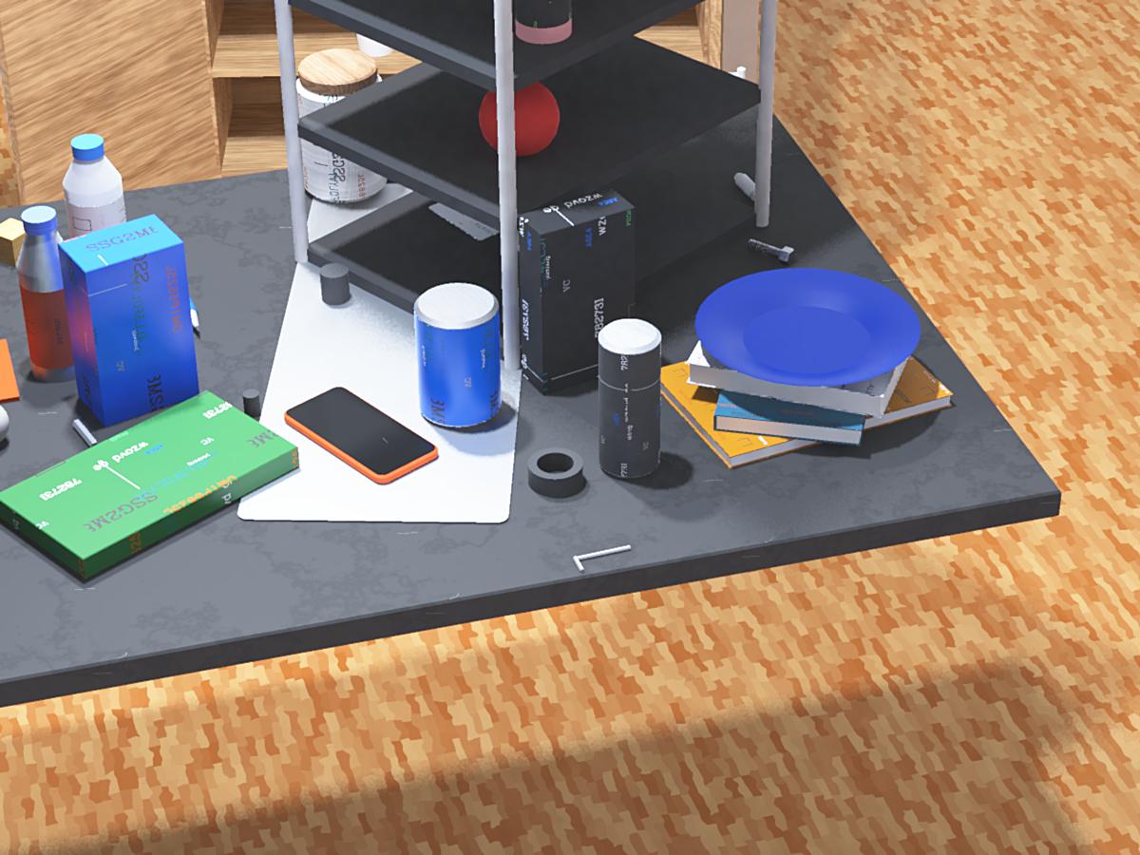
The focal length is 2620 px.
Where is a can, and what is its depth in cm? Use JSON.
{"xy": [629, 398], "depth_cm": 220.7}
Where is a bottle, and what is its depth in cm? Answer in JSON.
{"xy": [45, 297], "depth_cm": 234.2}
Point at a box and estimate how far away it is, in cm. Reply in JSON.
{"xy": [129, 319], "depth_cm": 229.1}
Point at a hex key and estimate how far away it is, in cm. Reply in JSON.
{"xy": [598, 554], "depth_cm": 216.5}
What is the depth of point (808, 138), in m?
4.552
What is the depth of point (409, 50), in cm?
231.7
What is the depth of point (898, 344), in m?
2.312
